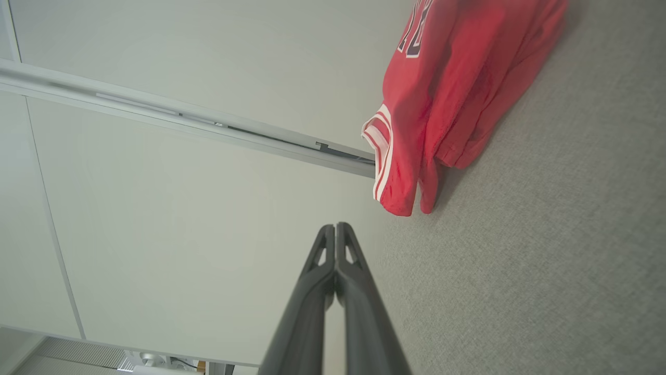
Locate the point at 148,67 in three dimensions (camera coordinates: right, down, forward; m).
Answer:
(-0.423, -0.271, 0.576)

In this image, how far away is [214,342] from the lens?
1.021m

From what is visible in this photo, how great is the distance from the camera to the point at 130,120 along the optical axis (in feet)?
2.018

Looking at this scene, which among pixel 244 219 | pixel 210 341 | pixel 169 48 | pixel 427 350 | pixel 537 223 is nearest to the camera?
pixel 537 223

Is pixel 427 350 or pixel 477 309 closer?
pixel 477 309

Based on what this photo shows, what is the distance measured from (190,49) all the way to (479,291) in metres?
0.689

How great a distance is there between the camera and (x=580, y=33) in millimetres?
149

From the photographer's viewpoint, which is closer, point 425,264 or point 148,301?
point 425,264

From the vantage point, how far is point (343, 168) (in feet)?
2.395

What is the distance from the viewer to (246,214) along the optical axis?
770 mm

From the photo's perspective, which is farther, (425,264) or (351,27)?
(351,27)

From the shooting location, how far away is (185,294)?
889 mm

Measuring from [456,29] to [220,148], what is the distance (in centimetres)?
62.3

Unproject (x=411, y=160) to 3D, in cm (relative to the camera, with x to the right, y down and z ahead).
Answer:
(7.0, -2.3, 22.9)

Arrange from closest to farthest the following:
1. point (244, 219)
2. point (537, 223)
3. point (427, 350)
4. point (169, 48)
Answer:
point (537, 223), point (427, 350), point (169, 48), point (244, 219)

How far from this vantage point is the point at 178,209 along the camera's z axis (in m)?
0.737

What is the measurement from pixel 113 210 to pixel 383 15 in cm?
87.9

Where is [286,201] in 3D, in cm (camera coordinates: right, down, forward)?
(-13.4, 4.7, 76.5)

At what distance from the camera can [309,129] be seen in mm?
679

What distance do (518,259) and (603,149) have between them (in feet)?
0.262

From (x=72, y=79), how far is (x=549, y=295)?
0.895 m

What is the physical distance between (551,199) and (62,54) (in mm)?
898

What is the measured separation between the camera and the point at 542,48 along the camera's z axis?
173mm
